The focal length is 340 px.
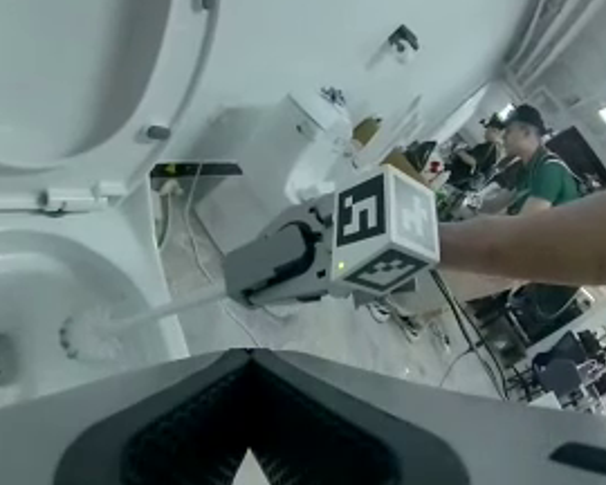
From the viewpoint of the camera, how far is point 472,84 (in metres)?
3.480

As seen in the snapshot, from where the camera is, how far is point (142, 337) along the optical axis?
17.66 inches

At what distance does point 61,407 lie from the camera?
0.224ft

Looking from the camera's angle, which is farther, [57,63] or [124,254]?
[124,254]

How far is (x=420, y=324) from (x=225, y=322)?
165.2 cm

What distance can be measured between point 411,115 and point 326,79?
799 millimetres

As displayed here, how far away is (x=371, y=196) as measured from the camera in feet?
0.879

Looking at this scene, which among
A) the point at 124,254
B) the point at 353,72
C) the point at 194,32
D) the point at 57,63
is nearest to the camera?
the point at 57,63

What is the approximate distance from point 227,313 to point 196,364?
3.692 feet

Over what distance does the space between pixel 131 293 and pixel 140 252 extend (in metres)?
0.063

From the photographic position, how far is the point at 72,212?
1.316 ft

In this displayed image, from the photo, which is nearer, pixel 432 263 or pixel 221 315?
pixel 432 263

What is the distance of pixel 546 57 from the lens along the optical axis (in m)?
2.873

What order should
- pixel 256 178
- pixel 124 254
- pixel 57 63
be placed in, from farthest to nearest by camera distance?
1. pixel 256 178
2. pixel 124 254
3. pixel 57 63

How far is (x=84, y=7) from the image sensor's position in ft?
0.807

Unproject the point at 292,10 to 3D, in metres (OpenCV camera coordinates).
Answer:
(-0.009, -0.688, 0.867)

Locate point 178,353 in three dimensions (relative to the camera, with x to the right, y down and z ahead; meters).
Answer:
(-0.163, 0.155, 0.439)

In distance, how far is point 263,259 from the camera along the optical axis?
1.148 ft

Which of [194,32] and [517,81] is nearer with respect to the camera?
[194,32]

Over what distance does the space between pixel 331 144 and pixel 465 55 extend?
2.089m

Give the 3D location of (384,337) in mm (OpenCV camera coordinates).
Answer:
(486, 567, 2037)

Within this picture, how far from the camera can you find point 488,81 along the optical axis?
4.122m

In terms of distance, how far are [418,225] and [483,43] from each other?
3.154m
